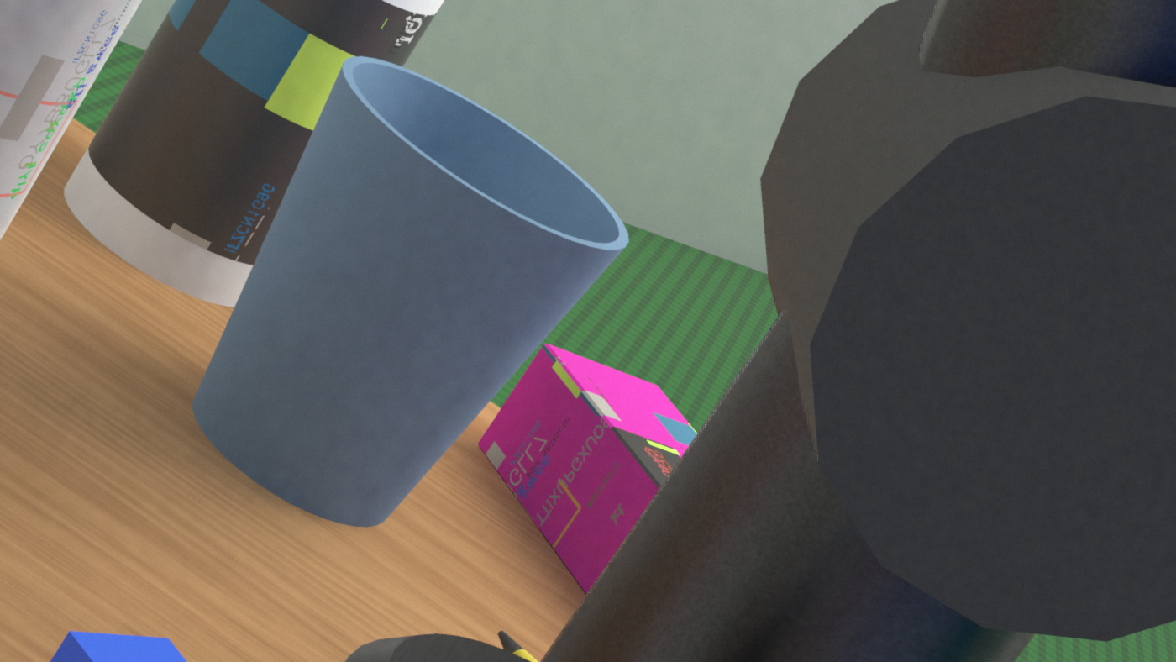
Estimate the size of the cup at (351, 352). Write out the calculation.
Real size ≈ 12.3 cm
Endpoints: (262, 487), (506, 122)
Apparent size = √((506 - 262)² + (487 - 122)²) = 439 px
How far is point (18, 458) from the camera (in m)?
0.630
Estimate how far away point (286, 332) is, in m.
0.686
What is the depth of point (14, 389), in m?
0.662
